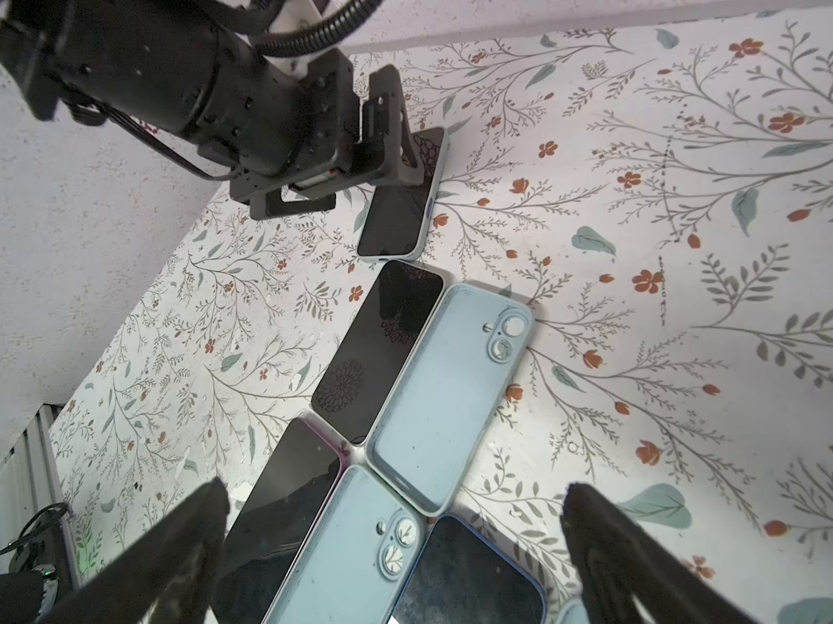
Query: To reach the black-screened phone at (x=466, y=588), does the gripper need to move down or up in the image?
Result: down
Query: In this wrist-camera image, is the black-screened phone at (x=466, y=588) farther from the camera than the dark phone at (x=368, y=359) or closer to it?
Result: closer
Query: To get the black-screened phone at (x=466, y=588) onto the dark phone at (x=368, y=359), is the required image direction down or up?
Result: up
Query: What direction should the gripper shift laterally to get farther from the pale blue phone case at (x=448, y=390)?
Result: left
Query: Given the location of the pale blue phone case at (x=448, y=390), what camera-frame translation (left/right, up/down, forward/back) would bring the black-screened phone at (x=466, y=588) to it?
Result: left by 0.001 m, then up by 0.092 m, then forward by 0.064 m
Query: Along the horizontal axis, is the dark phone at (x=368, y=359) left of the end effector?
Result: yep
